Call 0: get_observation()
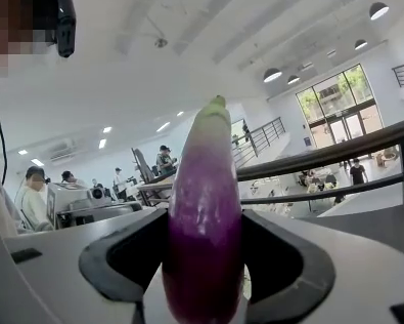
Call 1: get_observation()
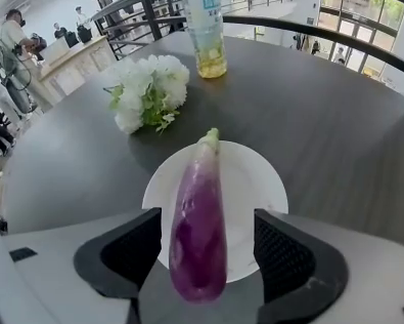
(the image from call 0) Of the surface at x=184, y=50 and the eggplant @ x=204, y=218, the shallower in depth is the eggplant @ x=204, y=218.
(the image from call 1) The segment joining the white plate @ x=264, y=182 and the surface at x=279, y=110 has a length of 14 cm.
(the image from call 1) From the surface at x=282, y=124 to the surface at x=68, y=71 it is 190 cm.
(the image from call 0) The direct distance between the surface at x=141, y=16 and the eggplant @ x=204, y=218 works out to 321 cm.
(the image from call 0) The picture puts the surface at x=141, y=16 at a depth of 184 cm.
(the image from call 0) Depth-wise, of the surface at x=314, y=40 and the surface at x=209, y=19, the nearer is the surface at x=209, y=19.
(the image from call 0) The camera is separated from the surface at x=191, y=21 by 249 cm.
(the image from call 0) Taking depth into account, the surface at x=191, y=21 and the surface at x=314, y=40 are 481 cm apart.
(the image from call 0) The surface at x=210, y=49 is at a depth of 378 cm.
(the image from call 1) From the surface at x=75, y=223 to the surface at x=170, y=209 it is 16 cm.
